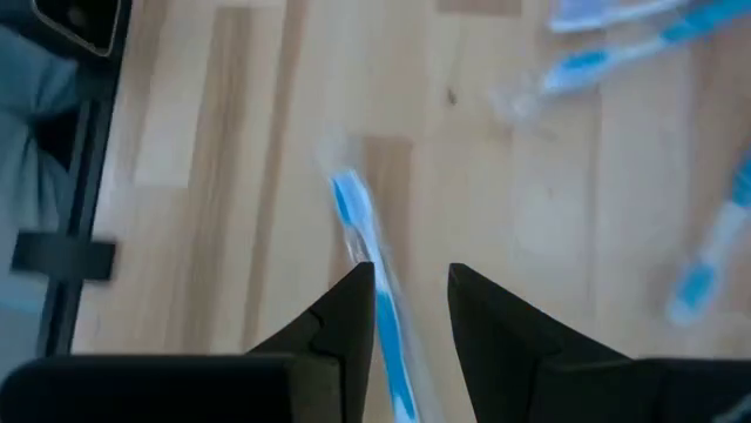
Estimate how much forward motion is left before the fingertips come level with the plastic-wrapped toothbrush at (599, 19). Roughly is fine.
Roughly 12 centimetres.

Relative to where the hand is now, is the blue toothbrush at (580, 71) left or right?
Right.

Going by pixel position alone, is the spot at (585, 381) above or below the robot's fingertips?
Below.

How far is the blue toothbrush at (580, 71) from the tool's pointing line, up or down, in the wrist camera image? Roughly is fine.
Up by 6 centimetres.

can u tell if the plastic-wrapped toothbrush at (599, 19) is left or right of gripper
Right.

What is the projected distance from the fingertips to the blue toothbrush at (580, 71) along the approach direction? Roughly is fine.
Roughly 11 centimetres.

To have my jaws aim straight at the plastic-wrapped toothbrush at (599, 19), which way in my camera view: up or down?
Up.

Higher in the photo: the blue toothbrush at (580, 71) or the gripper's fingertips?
The blue toothbrush at (580, 71).

